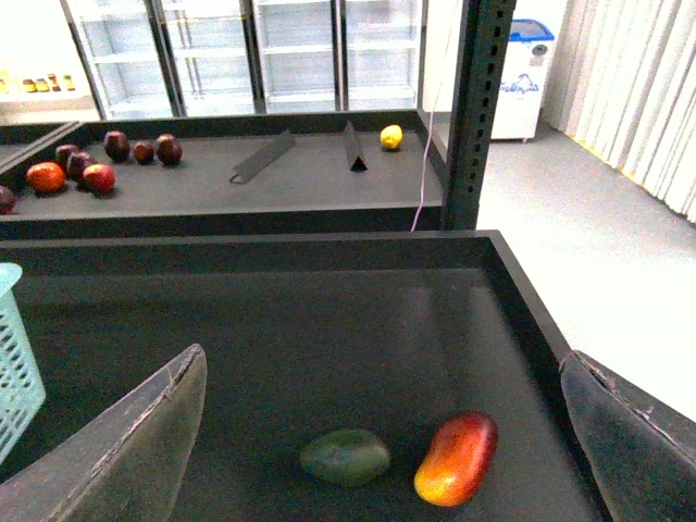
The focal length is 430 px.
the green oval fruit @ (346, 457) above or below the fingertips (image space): Below.
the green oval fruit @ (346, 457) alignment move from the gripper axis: Left: 0.011 m, down: 0.342 m.
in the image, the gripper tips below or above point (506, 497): Above.
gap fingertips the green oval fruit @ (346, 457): 0.408 m.
